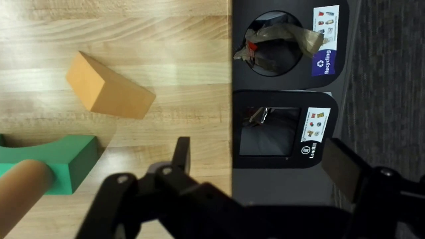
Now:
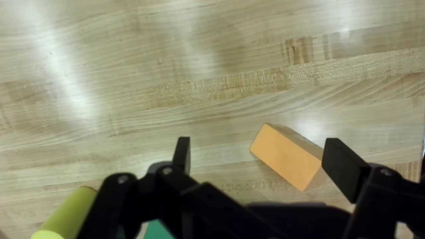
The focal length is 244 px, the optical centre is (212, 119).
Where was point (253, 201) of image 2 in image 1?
[76, 132]
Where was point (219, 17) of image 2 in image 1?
out of view
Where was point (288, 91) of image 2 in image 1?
[98, 19]
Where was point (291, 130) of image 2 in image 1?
[105, 61]
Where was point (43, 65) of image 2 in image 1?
out of view
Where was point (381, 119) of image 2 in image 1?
[190, 58]
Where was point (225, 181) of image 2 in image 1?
[45, 109]
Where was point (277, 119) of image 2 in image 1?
[91, 48]
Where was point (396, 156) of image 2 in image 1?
[207, 97]
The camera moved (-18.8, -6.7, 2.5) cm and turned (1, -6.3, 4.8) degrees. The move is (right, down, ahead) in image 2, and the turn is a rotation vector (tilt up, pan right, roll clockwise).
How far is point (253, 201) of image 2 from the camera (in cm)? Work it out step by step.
In image 1: (76, 132)
Lens distortion: small
With the camera's turn undone = (76, 132) rotated by (-1, 6.3, -4.8) degrees = (111, 145)
Disparity in x = 111 − 253 = -142 px
Pixels from centre = 111 − 212 = -101 px
Depth = (focal length × move right − pixels from centre × move ahead) / disparity = (244 × (-18.8) − (-101) × 2.5) / (-142) = (-4587.2 − (-252.5)) / (-142) = -4334.7 / (-142) = 30.5 cm
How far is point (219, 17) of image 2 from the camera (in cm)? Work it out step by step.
In image 1: out of view, so can't triangulate
Depth ≈ 24.4 cm
